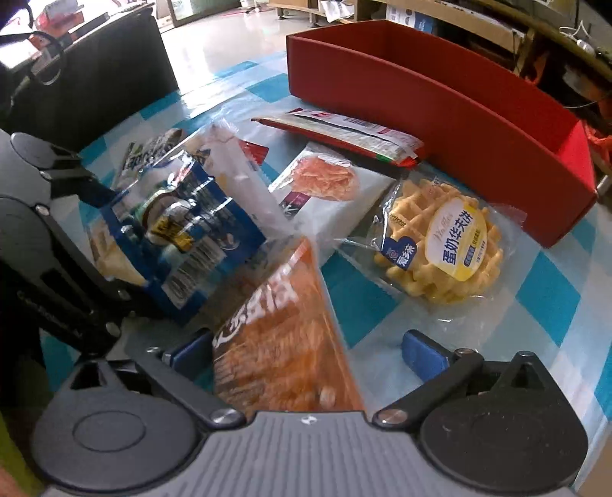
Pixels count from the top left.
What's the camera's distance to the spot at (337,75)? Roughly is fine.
Maybe 0.22 m.
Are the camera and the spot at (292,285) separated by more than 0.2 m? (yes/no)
no
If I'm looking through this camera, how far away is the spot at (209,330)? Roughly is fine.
I'd say 0.12 m.
